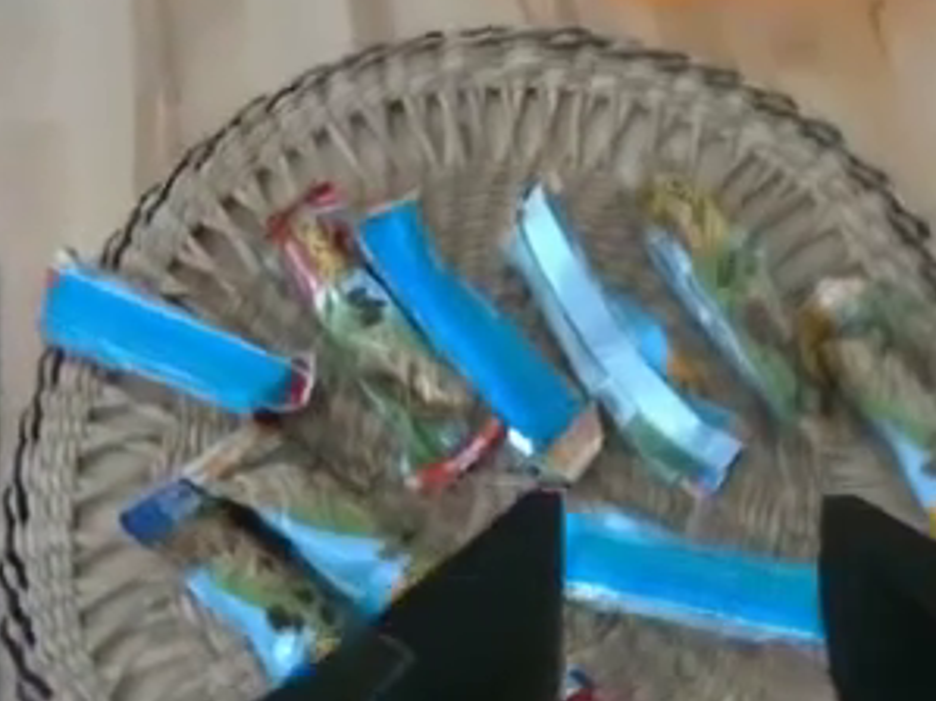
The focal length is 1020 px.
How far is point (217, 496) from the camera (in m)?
0.362
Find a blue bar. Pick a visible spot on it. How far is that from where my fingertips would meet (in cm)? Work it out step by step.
Where the fingertips would meet: pixel (695, 537), depth ≈ 11.0 cm
Blue bar: pixel (693, 580), depth ≈ 33.3 cm
Forward = object depth − fingertip depth = 33.3 − 11.0 = 22.3 cm
Right of the fingertips ≈ 2.0 cm
Down from the fingertips ≈ 5.3 cm
Total distance = √(forward² + right² + down²) = √(22.3² + 2.0² + 5.3²) = 23.0 cm
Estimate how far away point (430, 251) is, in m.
0.383
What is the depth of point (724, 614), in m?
0.328
